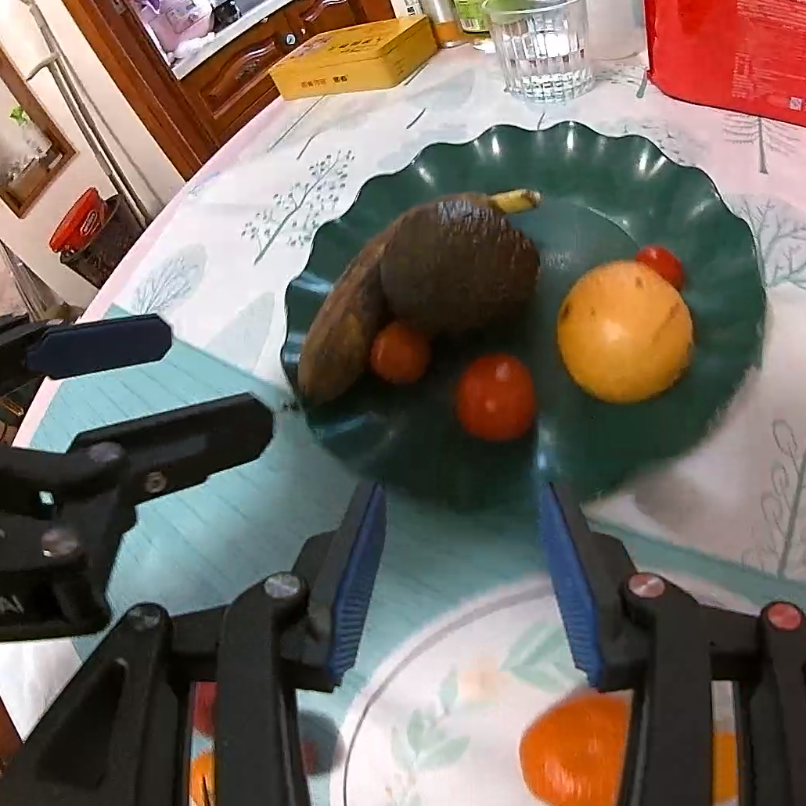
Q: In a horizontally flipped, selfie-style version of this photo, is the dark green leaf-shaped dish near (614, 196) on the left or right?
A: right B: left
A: B
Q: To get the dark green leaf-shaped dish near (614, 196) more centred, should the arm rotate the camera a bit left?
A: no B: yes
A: A
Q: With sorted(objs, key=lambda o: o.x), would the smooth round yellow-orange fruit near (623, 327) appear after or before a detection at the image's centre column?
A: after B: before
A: A
